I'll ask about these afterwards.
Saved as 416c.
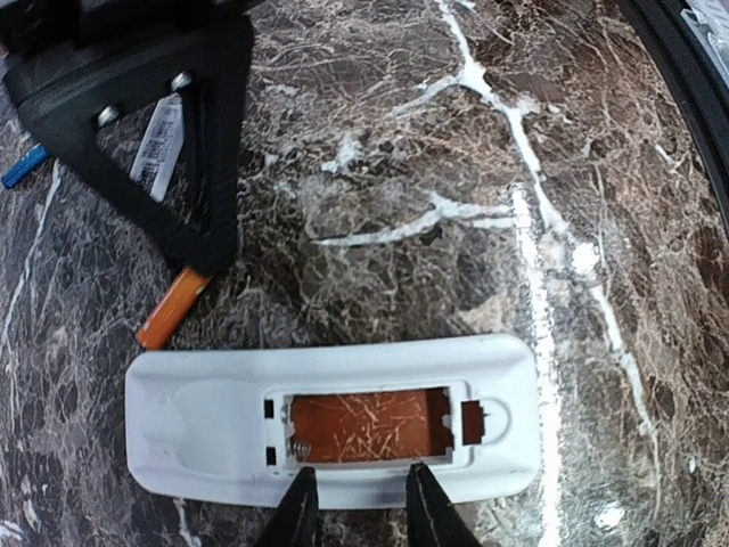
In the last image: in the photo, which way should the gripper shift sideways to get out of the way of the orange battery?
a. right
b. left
a

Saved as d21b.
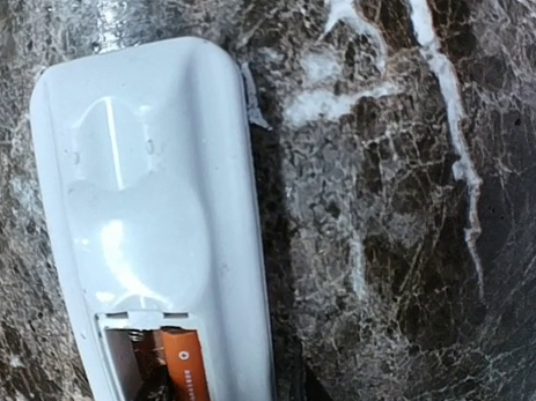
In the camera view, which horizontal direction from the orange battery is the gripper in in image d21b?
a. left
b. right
b

